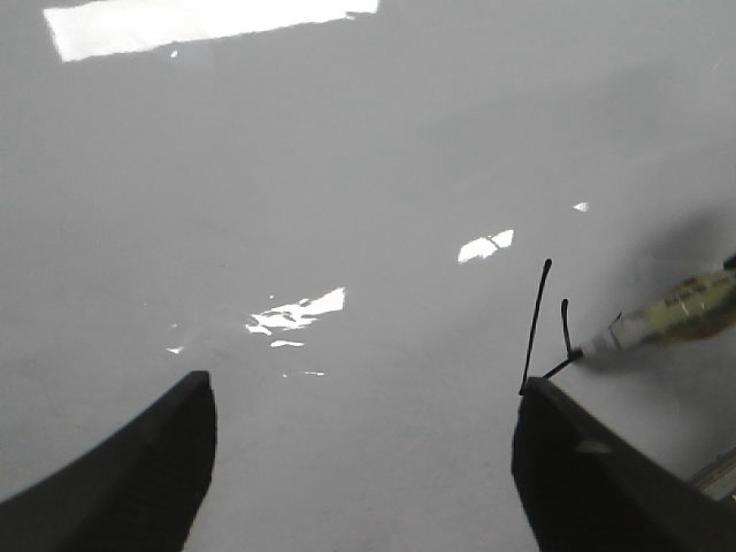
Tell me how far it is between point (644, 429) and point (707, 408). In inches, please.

1.9

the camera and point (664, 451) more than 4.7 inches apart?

yes

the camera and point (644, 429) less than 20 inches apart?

yes

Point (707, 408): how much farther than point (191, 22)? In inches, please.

3.9

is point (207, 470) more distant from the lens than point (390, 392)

no

